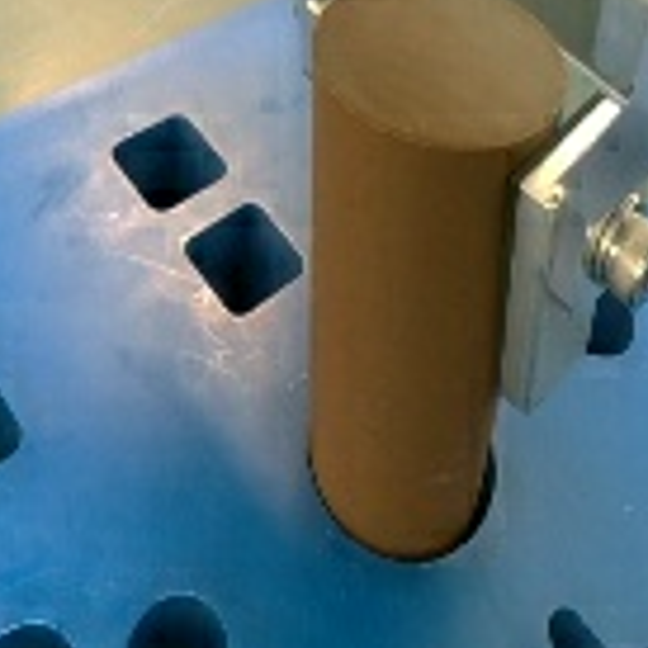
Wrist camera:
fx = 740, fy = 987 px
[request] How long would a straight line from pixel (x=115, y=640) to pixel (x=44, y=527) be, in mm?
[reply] 22
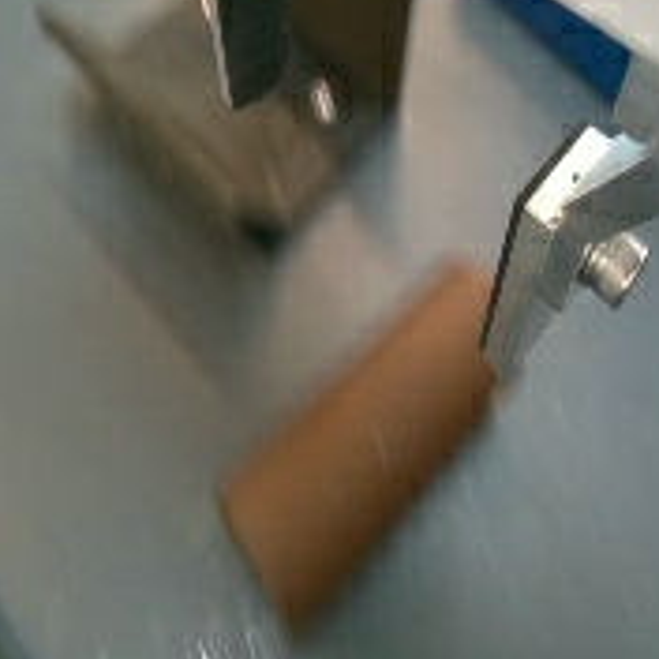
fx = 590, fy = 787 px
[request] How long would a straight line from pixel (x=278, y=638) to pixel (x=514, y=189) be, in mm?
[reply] 173
